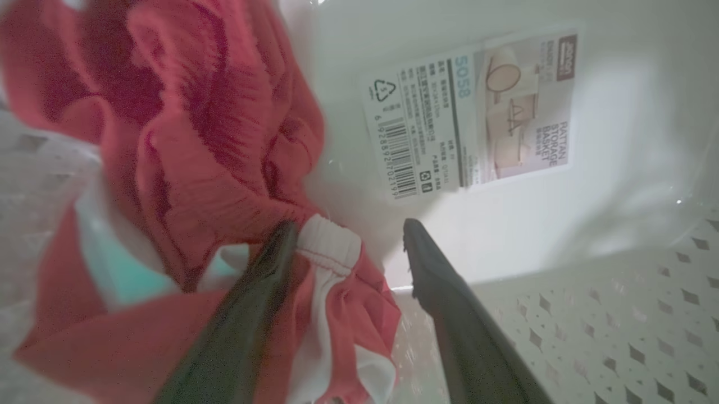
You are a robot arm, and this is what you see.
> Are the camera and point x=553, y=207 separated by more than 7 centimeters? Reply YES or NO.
YES
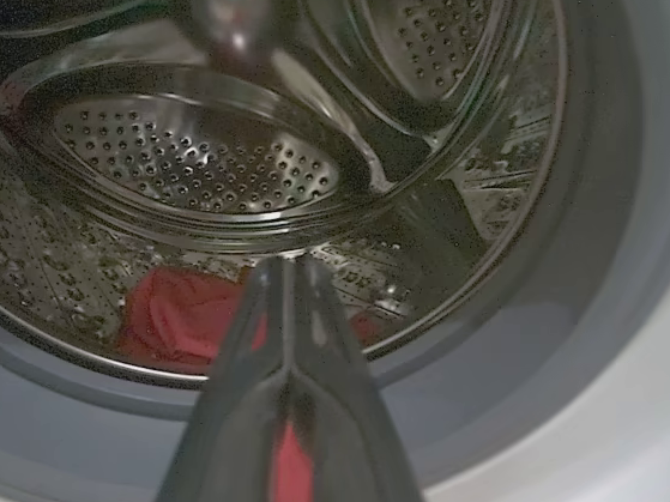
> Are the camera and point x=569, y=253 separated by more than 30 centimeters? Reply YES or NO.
NO
